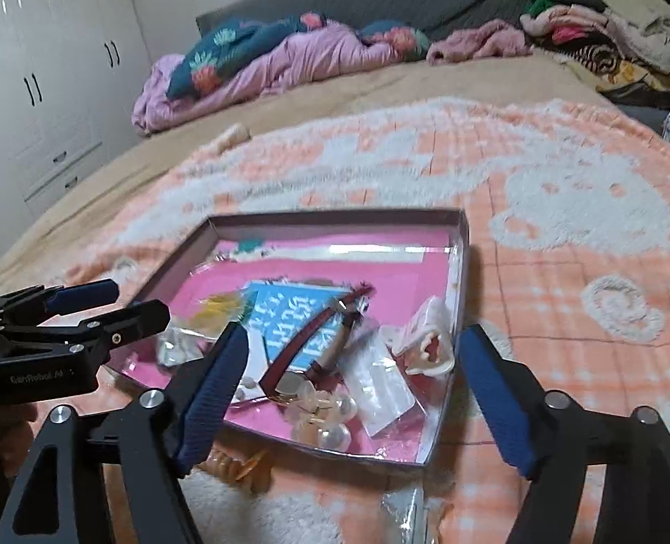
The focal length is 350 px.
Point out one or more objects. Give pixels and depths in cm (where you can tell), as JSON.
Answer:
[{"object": "shallow box", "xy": [462, 265], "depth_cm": 25.9}, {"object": "dark red strap watch", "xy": [312, 344]}, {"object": "amber clip", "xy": [239, 471], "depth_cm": 19.4}, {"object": "small clear packet", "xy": [406, 530]}]

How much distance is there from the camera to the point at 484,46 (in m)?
1.075

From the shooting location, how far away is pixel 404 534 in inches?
5.38

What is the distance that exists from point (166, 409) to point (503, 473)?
176 millimetres

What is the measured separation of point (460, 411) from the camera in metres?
0.196

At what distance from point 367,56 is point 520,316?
1396 mm

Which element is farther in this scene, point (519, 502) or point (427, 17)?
point (427, 17)

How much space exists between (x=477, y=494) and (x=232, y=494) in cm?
15.5

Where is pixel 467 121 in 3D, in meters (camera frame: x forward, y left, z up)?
(0.574, -0.248, 0.282)

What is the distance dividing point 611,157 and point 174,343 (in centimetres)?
57.7

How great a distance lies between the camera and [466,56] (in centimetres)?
108.9

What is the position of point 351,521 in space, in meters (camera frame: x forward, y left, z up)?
(0.165, -0.007, -0.148)

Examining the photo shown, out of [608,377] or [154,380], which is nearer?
[608,377]

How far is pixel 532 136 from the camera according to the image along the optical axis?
46.4 cm

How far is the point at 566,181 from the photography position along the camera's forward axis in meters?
0.348

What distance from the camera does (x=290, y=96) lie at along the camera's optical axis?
1.199 m

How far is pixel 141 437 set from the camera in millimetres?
67

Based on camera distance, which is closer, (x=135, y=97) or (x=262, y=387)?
(x=262, y=387)
